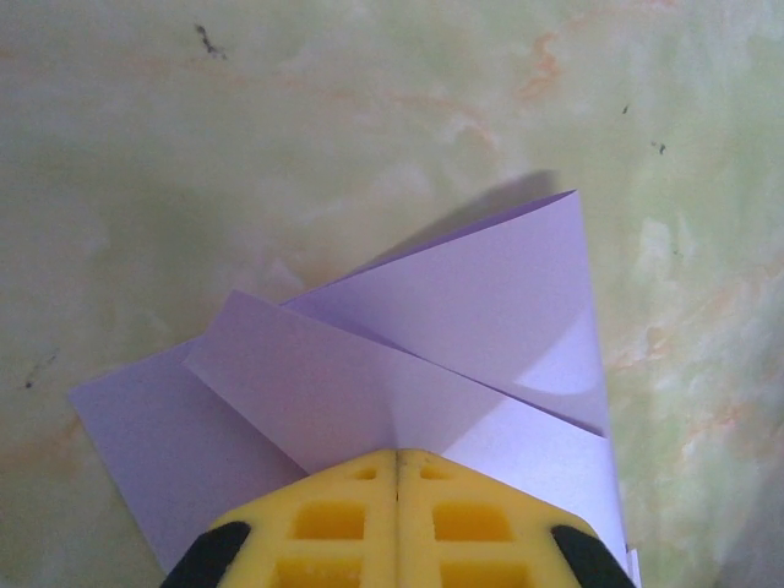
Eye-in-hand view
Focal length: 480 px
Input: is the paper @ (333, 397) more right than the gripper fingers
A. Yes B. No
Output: B
